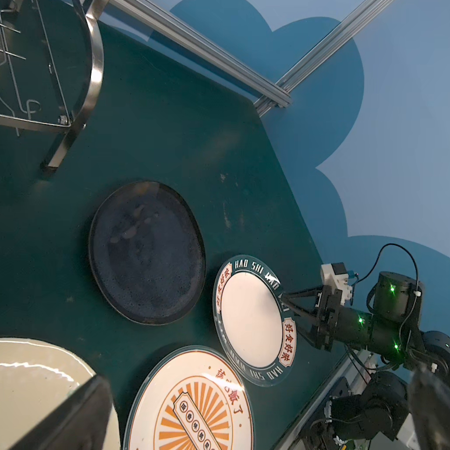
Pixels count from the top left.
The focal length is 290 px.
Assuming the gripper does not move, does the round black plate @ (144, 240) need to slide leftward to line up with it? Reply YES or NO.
NO
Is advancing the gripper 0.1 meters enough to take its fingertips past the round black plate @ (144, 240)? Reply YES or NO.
NO
